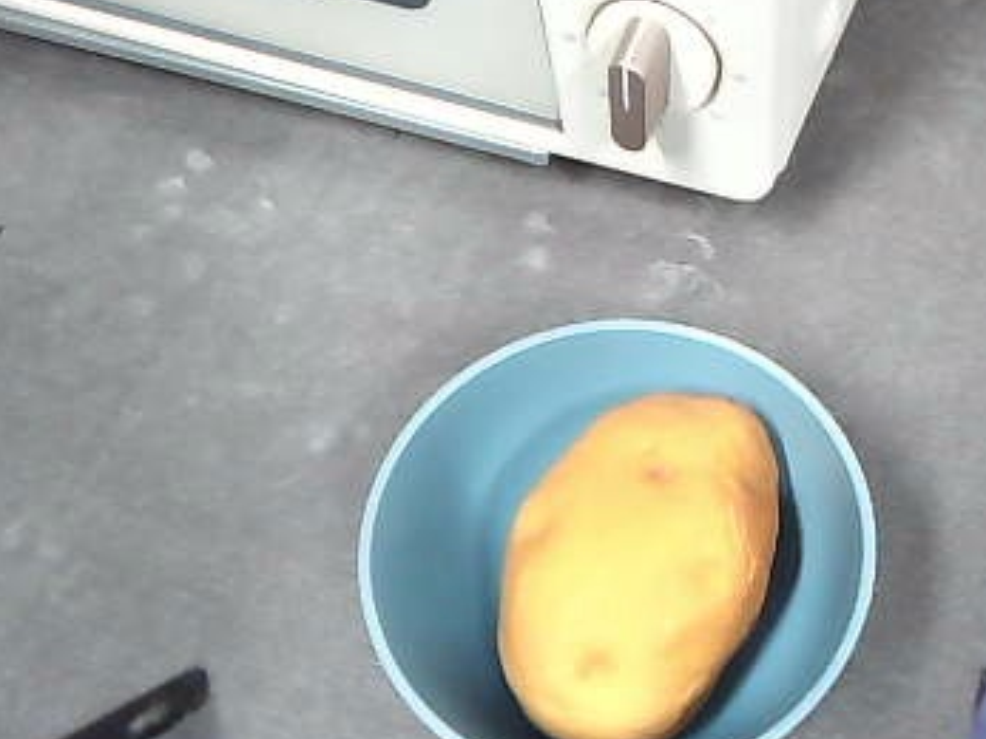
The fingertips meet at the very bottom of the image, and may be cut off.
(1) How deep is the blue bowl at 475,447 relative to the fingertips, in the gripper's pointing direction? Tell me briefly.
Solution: About 20.1 cm.
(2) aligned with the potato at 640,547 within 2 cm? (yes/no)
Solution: no
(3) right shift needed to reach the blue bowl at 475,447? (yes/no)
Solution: no
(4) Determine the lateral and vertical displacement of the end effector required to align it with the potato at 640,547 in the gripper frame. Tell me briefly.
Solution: Go 1.1 cm to the right and 5.5 cm down.
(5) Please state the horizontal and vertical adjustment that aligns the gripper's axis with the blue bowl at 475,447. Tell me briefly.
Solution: It's 3.2 cm to the left and 4.8 cm down.
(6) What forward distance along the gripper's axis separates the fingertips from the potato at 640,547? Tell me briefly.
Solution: About 15.4 cm.
